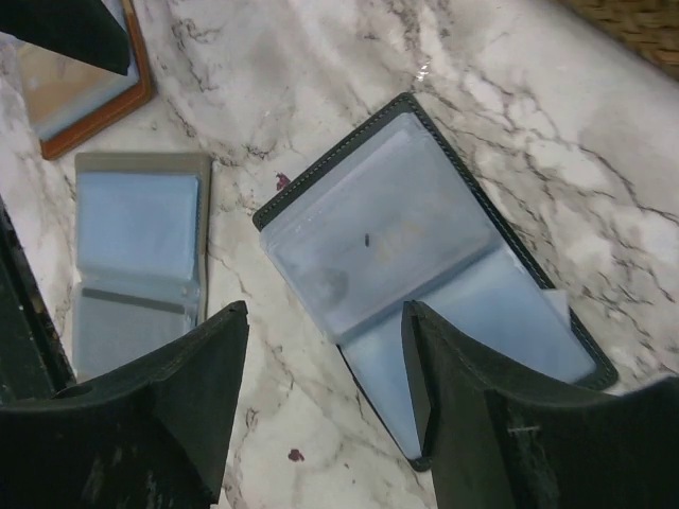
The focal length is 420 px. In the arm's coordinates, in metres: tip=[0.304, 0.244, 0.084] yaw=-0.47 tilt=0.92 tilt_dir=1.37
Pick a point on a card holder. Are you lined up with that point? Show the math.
Card holder: at (387, 223)
Spot straight below the gripper: (365, 299)
Gap right in the image ≈ 0.013 m
Gap up in the image ≈ 0.035 m
Image right, in the arm's axes = (cos(yaw), sin(yaw)) = (cos(-0.47), sin(-0.47)) = (0.892, -0.453)
Image up, in the arm's axes = (-sin(yaw), cos(yaw)) = (0.453, 0.892)
Move = gap right × image right + gap up × image up = 0.013 × (0.892, -0.453) + 0.035 × (0.453, 0.892) = (0.027, 0.025) m
Target = tip + move = (0.304, 0.244) + (0.027, 0.025) = (0.331, 0.269) m
Distance to move = √(0.027² + 0.025²) = 0.037 m
Lined up (within 0.02 m)? 0.037 ≥ 0.02, so no
